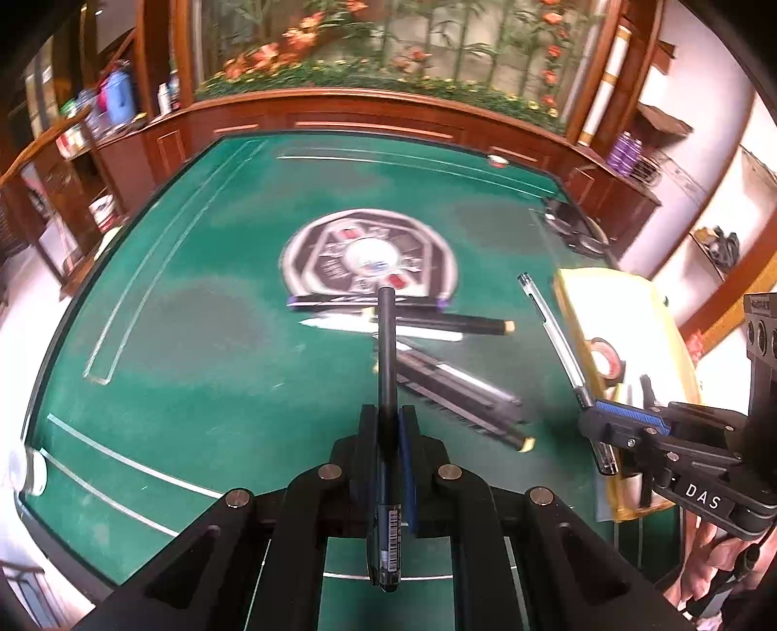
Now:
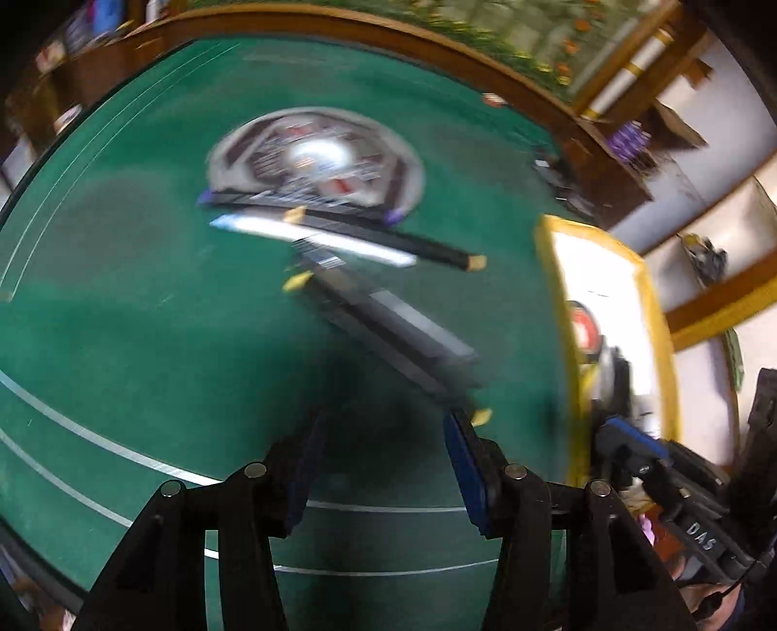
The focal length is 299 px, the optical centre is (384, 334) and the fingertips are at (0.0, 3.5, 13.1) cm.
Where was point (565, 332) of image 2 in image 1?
[588, 367]
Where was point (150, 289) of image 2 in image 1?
[260, 378]
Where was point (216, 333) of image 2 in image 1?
[325, 409]
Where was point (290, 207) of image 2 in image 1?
[362, 305]
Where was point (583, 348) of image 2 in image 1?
[607, 375]
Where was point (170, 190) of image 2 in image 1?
[257, 295]
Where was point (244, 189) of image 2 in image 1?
[322, 292]
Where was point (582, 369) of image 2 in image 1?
[607, 393]
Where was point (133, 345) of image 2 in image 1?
[254, 423]
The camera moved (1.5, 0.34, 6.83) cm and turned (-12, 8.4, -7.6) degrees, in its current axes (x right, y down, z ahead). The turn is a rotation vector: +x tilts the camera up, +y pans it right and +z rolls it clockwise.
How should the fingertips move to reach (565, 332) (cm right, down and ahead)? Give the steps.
Match in image 1: (588, 367)
Lens distortion: too large to triangulate
Depth ≈ 21.5 cm
Right of the camera ≈ 15.1 cm
Down from the camera ≈ -0.2 cm
Offset = (right, down, depth) - fingertips = (15.1, -0.2, 21.5) - (0.0, 3.5, 13.1) = (15.1, -3.7, 8.4) cm
Between the fingers? no
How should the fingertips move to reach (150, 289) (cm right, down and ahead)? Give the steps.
Match in image 1: (260, 378)
Lens distortion: too large to triangulate
Depth ≈ 15.0 cm
Right of the camera ≈ -15.3 cm
Down from the camera ≈ -3.0 cm
Offset = (right, down, depth) - fingertips = (-15.3, -3.0, 15.0) - (0.0, 3.5, 13.1) = (-15.3, -6.5, 1.9) cm
Between the fingers? no
